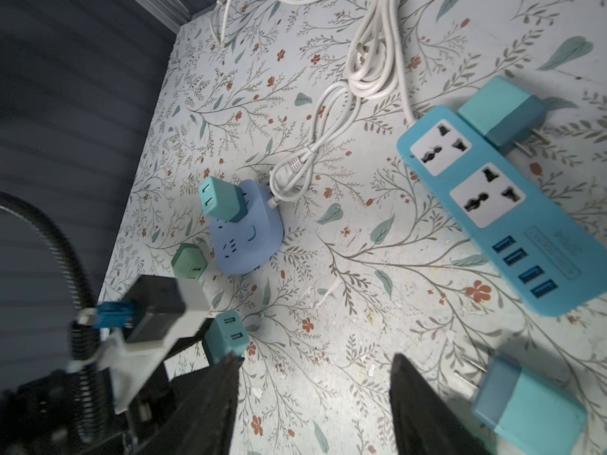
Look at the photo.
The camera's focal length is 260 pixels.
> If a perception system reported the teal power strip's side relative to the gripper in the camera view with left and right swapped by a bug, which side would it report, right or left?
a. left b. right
a. left
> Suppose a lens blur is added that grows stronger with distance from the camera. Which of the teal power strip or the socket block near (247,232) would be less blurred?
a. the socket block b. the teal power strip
b. the teal power strip
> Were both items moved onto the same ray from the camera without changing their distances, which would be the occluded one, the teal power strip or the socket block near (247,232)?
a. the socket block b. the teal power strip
a. the socket block
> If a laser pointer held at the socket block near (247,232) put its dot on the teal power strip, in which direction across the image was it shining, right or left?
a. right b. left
a. right
